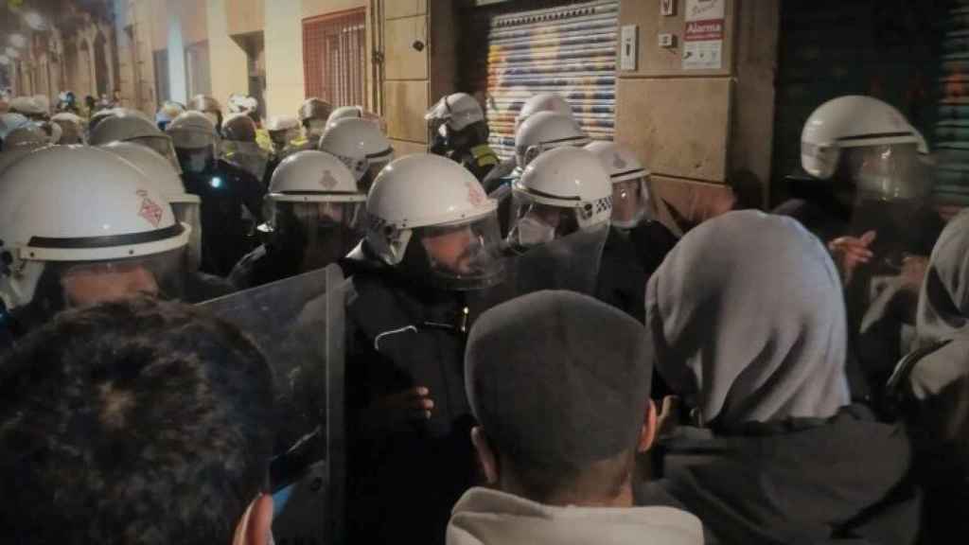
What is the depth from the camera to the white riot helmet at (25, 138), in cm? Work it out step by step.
Edges: (0, 148), (49, 137)
Real size across the line of sight ≈ 42.3 cm
Size in pixels = √((49 − 0)² + (148 − 137)²) = 50 px
Focal length ≈ 860 px
Distance = focal length × real size / size in pixels = 860 × 42.3 / 50 = 727.6 cm
